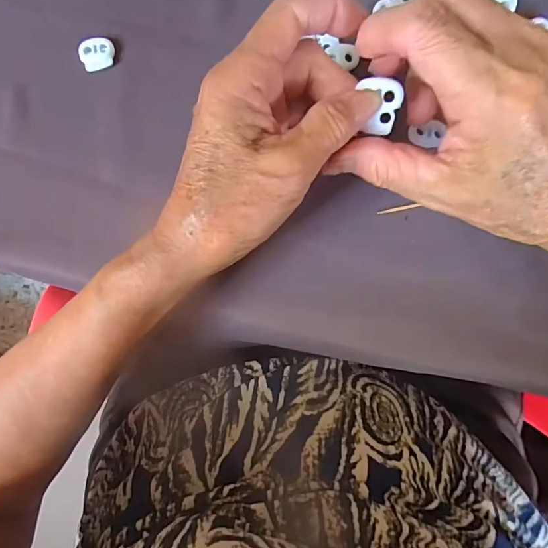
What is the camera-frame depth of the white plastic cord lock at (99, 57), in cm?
26.7
